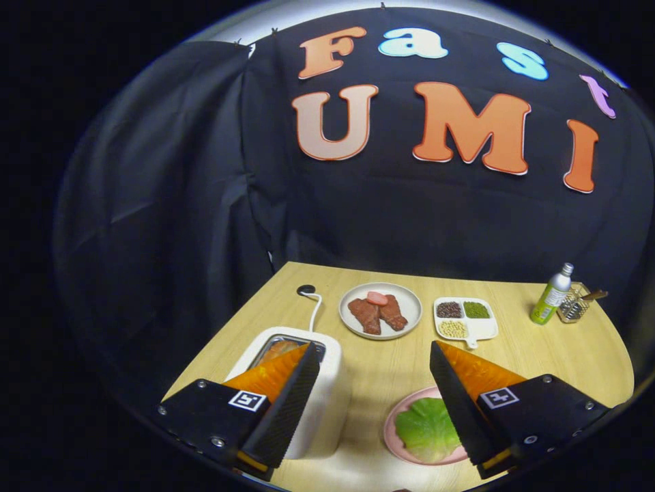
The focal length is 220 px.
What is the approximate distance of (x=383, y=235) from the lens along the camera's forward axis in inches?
29.77

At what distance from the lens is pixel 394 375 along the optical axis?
33.2 centimetres

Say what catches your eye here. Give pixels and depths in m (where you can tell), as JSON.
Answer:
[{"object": "wooden table", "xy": [546, 355], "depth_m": 0.249}, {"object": "small metal basket", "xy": [574, 306]}, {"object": "leafy greens", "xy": [427, 430]}, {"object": "white toaster", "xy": [325, 383], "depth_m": 0.194}, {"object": "pink plate", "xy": [390, 430]}, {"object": "bread slice", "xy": [273, 351]}]

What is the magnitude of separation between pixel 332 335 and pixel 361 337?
64 millimetres

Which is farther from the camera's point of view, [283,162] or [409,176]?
[283,162]

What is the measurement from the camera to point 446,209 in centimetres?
61.5

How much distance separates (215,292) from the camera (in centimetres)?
82.2

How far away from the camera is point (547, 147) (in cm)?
35.4

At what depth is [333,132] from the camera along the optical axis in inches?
26.23

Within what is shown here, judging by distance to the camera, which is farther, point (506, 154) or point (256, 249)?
point (256, 249)

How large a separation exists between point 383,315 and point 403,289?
11.3 centimetres

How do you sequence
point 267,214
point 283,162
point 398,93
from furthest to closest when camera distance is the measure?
point 267,214 > point 283,162 > point 398,93

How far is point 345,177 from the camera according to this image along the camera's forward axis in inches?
28.58

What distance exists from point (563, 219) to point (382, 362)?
30.09 inches

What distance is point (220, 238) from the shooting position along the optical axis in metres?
0.800

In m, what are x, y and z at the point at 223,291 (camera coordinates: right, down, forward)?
(-0.440, 0.204, 0.842)

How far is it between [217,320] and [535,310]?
1.128m

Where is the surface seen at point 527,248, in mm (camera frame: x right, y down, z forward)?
(655, 0, 526)
